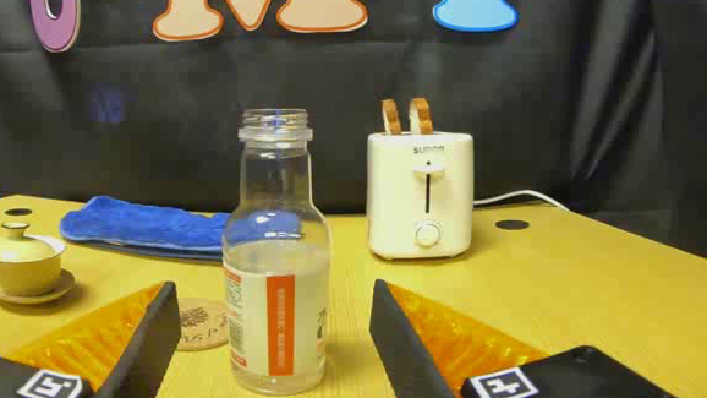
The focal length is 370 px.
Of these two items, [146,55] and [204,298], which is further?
[146,55]

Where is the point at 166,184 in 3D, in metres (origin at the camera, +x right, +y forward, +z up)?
(-0.342, 0.625, 0.023)

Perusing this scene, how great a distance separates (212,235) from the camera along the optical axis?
470mm

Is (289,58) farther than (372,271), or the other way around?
(289,58)

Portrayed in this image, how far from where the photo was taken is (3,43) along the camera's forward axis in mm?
410

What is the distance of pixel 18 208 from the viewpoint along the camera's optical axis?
0.511 m

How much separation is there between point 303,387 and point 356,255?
11.63 inches

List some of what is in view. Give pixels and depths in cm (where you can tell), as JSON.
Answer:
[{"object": "blue towel", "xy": [147, 225], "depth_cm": 46.8}, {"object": "teacup", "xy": [22, 265], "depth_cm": 23.5}, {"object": "coaster", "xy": [202, 323], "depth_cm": 30.2}, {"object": "water bottle", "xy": [278, 259]}]

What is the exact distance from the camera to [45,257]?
0.854 ft

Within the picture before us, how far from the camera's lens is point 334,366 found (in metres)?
0.262

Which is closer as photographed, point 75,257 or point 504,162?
point 75,257

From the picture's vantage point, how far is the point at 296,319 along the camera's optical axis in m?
0.206

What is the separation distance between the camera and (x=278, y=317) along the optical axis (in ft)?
0.663

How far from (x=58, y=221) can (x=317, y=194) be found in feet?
1.597

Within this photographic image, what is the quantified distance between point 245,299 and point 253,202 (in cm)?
6.5

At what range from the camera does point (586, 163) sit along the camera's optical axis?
2.280 ft

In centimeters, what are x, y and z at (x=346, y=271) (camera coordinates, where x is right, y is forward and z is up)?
(-0.5, 45.5, -10.2)

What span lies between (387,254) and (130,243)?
341mm
